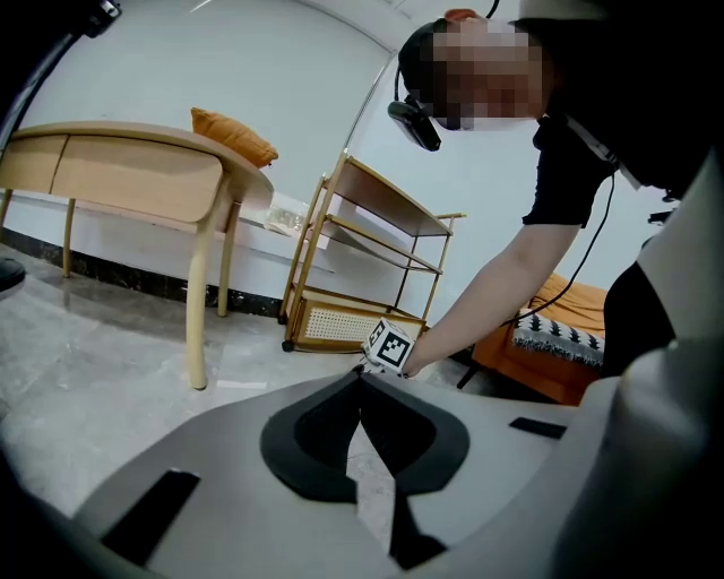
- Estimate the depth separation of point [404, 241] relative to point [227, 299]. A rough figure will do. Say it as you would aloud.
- Forty-four centimetres
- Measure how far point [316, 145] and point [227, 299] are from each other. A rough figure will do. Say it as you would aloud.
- One hundred centimetres
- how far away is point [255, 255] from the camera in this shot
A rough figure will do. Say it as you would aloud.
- Sixty-six centimetres
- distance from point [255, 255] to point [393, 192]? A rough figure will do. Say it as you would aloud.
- Sixty-three centimetres
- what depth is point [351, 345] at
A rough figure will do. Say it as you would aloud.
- Sixty-five centimetres
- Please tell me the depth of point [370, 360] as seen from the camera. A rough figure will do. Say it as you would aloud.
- Thirty-one centimetres
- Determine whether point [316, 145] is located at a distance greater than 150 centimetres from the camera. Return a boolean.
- False
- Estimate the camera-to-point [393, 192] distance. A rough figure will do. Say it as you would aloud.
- Sixty-one centimetres
